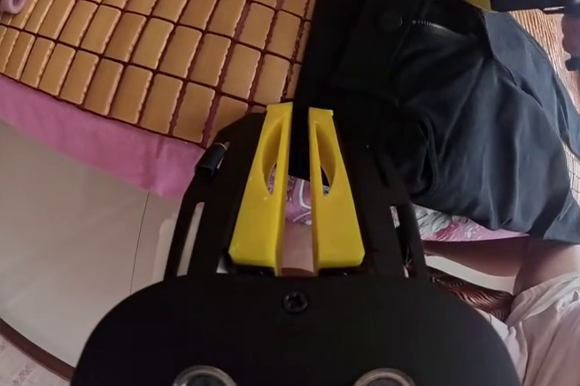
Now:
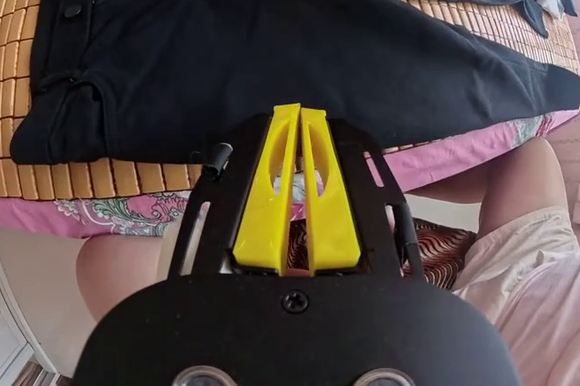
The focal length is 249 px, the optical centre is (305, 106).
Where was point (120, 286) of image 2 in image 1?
hidden
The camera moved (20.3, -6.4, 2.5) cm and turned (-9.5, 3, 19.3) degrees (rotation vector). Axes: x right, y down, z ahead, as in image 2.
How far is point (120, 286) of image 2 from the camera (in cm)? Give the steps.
Match in image 1: hidden, so can't triangulate
Depth by eye ≈ 14.9 cm
